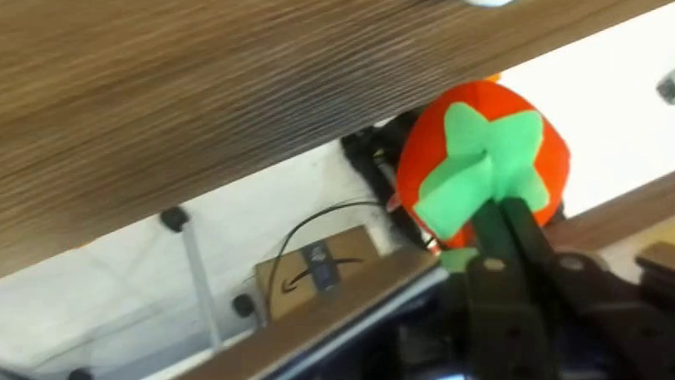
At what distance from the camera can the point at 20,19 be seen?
0.669 feet

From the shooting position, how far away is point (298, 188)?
1.33 metres

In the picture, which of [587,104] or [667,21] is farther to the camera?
[587,104]

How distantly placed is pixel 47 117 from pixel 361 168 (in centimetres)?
101.2

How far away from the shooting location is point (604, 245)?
0.17 m

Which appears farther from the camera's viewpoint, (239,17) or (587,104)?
(587,104)

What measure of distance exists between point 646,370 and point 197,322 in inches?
60.36

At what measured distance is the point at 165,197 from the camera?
280 mm

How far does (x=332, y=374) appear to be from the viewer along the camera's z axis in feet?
0.33

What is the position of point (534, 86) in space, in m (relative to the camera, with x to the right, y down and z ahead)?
(0.416, -0.218, 1.246)

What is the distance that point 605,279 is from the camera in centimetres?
11.8

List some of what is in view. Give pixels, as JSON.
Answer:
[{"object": "plush tomato", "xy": [488, 148]}]

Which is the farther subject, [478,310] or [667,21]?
[667,21]

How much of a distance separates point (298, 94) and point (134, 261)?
1120 mm

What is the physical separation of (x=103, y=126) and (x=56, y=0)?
0.180 ft

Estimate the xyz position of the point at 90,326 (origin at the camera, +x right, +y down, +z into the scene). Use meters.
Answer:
(-0.537, 0.298, 1.411)

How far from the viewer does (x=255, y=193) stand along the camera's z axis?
4.270 feet

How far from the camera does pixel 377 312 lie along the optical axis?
10.8 centimetres
